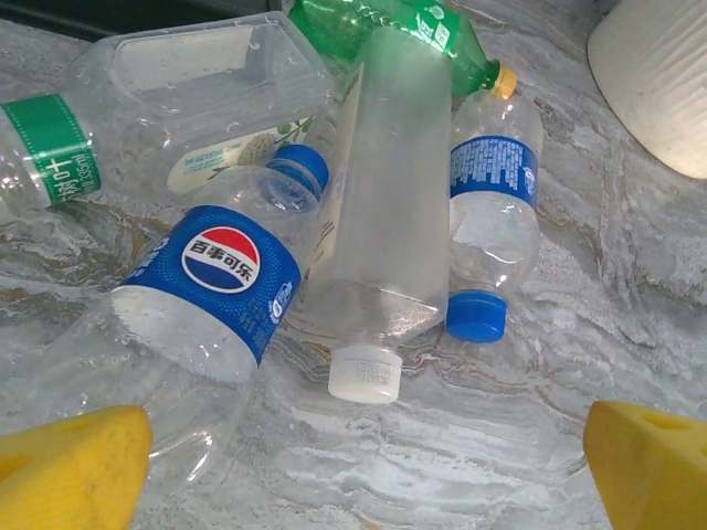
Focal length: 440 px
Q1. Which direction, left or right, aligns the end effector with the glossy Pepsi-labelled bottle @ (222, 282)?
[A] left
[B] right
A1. [A] left

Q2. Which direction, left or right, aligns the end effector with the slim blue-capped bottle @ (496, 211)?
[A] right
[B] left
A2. [A] right

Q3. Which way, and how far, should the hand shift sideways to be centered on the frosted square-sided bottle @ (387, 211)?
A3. 0.4 inches to the right

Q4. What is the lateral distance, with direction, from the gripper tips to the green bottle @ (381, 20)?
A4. 0.4 inches to the right

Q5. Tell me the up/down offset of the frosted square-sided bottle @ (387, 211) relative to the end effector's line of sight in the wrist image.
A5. 0.4 inches up

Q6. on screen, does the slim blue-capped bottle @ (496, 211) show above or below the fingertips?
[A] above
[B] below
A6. [A] above

